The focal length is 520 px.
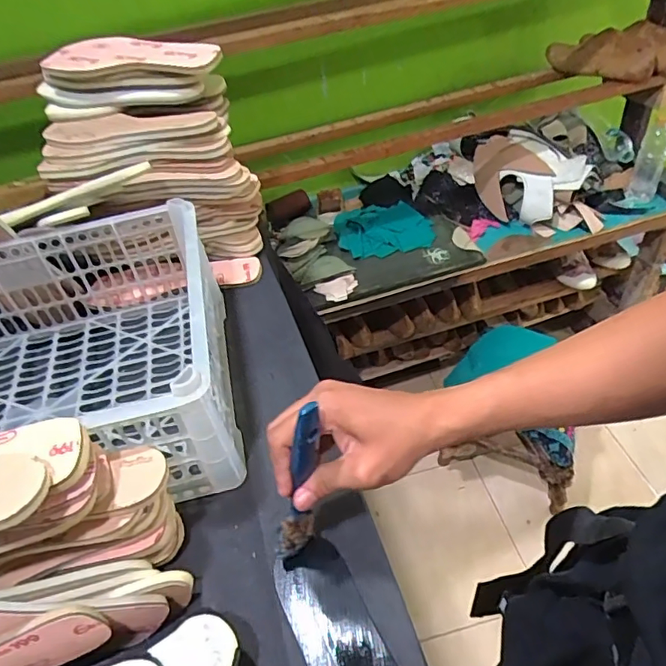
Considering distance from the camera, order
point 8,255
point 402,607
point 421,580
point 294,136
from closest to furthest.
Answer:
point 402,607 < point 8,255 < point 294,136 < point 421,580

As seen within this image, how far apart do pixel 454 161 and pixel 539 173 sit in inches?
9.16

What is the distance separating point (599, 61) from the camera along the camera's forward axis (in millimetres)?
1064

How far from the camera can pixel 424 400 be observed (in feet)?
1.280

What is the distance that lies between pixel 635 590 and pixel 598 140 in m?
1.237

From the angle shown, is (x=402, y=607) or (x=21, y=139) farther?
(x=21, y=139)

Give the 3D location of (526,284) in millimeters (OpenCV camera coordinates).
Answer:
(491, -123, 1325)

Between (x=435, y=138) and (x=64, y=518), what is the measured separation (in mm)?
918

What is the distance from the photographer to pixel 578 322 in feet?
5.269

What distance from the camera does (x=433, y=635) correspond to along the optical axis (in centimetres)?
115.0

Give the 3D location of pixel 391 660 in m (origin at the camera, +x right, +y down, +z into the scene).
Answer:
(0.043, 0.242, 0.387)

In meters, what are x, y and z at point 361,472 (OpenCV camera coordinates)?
(0.020, 0.097, 0.366)

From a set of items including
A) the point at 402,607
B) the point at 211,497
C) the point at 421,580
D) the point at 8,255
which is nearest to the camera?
the point at 402,607

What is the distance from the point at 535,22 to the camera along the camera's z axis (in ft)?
4.020

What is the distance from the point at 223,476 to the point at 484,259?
30.88 inches

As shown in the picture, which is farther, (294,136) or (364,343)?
(364,343)

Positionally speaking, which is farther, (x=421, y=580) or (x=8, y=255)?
(x=421, y=580)

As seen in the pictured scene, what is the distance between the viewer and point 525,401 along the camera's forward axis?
15.01 inches

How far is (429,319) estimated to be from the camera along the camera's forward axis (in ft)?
4.096

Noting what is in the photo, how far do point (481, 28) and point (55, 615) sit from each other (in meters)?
1.353

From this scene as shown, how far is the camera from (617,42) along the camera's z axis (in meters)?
1.035

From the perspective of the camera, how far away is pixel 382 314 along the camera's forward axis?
4.085ft

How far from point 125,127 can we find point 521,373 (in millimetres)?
571
